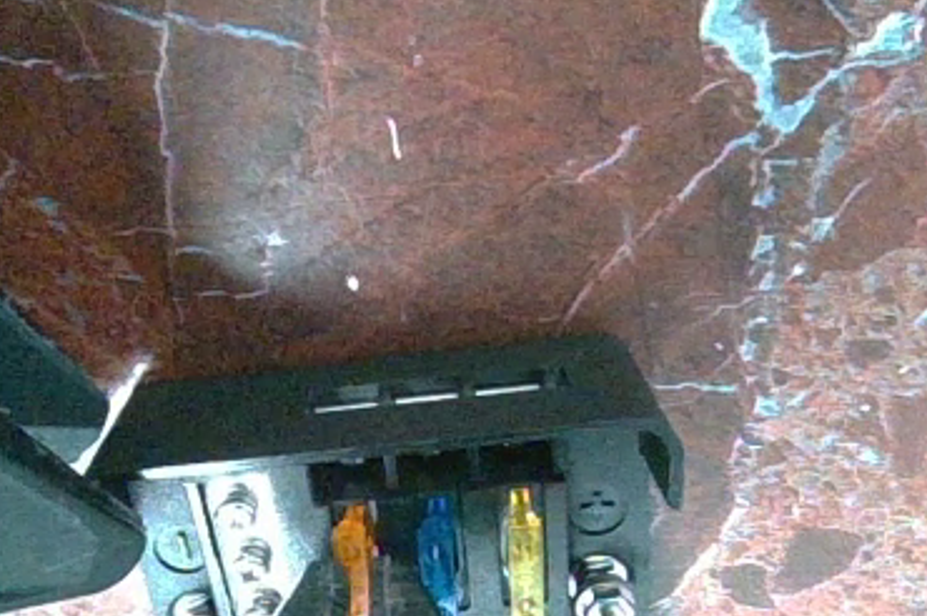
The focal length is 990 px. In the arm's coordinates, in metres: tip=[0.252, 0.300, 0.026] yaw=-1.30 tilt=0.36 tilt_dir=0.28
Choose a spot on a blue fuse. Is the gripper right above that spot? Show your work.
Blue fuse: pixel (439, 534)
Going straight down, the gripper lands at: (332, 572)
Error right in the picture ≈ 0.016 m
Error up in the picture ≈ 0.006 m
Picture right, in the arm's axes = (cos(yaw), sin(yaw)) = (cos(-1.30), sin(-1.30)) = (0.267, -0.964)
Picture up, in the arm's axes = (-sin(yaw), cos(yaw)) = (0.964, 0.267)
Move = error right * picture right + error up * picture up = 0.016 * (0.267, -0.964) + 0.006 * (0.964, 0.267) = (0.010, -0.014) m
Target = tip + move = (0.252, 0.300) + (0.010, -0.014) = (0.262, 0.286) m
Distance to move = sqrt(0.010^2 + (-0.014)^2) = 0.017 m
Lined up (within 0.02 m)? 0.017 < 0.02, so yes
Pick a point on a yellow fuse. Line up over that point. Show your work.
Yellow fuse: pixel (522, 527)
Going straight down, the gripper lands at: (332, 572)
Error right in the picture ≈ 0.028 m
Error up in the picture ≈ 0.009 m
Picture right, in the arm's axes = (cos(yaw), sin(yaw)) = (cos(-1.30), sin(-1.30)) = (0.267, -0.964)
Picture up, in the arm's axes = (-sin(yaw), cos(yaw)) = (0.964, 0.267)
Move = error right * picture right + error up * picture up = 0.028 * (0.267, -0.964) + 0.009 * (0.964, 0.267) = (0.016, -0.025) m
Target = tip + move = (0.252, 0.300) + (0.016, -0.025) = (0.268, 0.275) m
Distance to move = sqrt(0.016^2 + (-0.025)^2) = 0.030 m
Lined up before the move (within 0.02 m)? 0.030 >= 0.02, so no
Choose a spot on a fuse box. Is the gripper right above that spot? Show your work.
Fuse box: pixel (509, 469)
Going straight down, the gripper lands at: (332, 572)
Error right in the picture ≈ 0.027 m
Error up in the picture ≈ 0.015 m
Picture right, in the arm's axes = (cos(yaw), sin(yaw)) = (cos(-1.30), sin(-1.30)) = (0.267, -0.964)
Picture up, in the arm's axes = (-sin(yaw), cos(yaw)) = (0.964, 0.267)
Move = error right * picture right + error up * picture up = 0.027 * (0.267, -0.964) + 0.015 * (0.964, 0.267) = (0.022, -0.022) m
Target = tip + move = (0.252, 0.300) + (0.022, -0.022) = (0.274, 0.278) m
Distance to move = sqrt(0.022^2 + (-0.022)^2) = 0.031 m
Lined up (within 0.02 m)? 0.031 >= 0.02, so no
